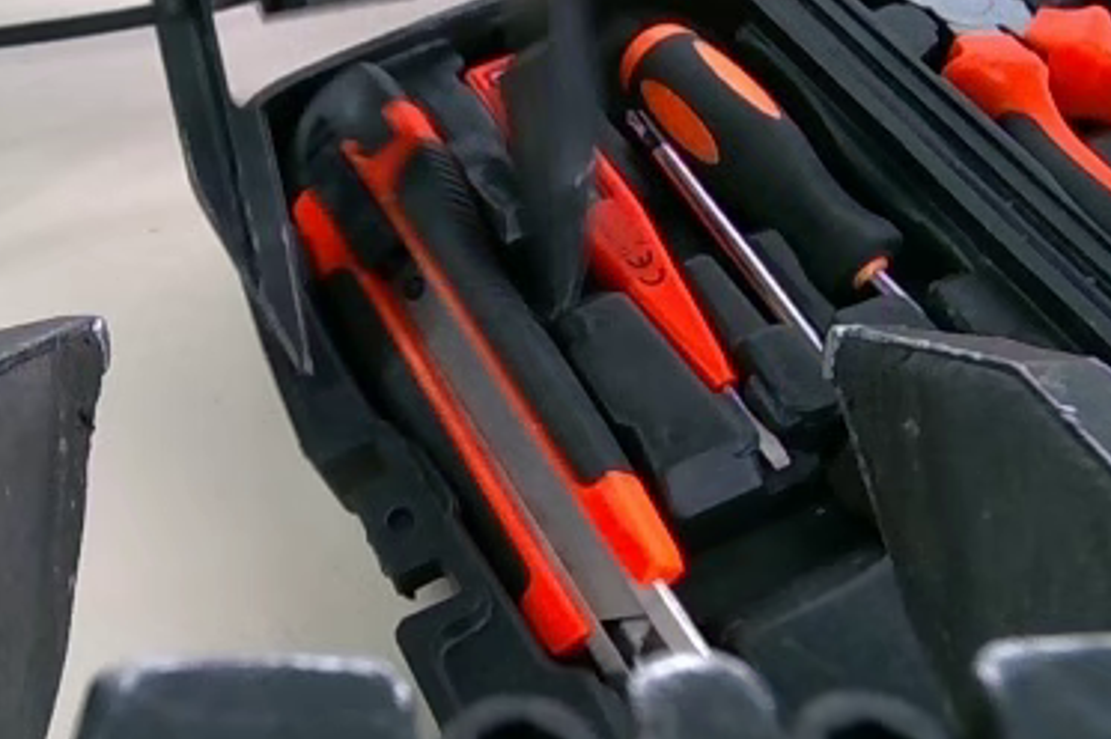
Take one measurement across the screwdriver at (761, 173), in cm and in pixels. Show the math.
Physical size ≈ 2.2 cm
Edge pixels: (729, 204), (803, 135)
Apparent size = sqrt((803 - 729)^2 + (204 - 135)^2) = 101 px
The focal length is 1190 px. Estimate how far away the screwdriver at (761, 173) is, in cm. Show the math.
Depth = focal length * physical size / apparent size = 1190 * 2.2 / 101 = 25.9 cm
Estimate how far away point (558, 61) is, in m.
0.226
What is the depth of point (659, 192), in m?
0.265
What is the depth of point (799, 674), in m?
0.191
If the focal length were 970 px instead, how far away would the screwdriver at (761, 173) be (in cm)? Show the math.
Depth = focal length * physical size / apparent size = 970 * 2.2 / 101 = 21.1 cm
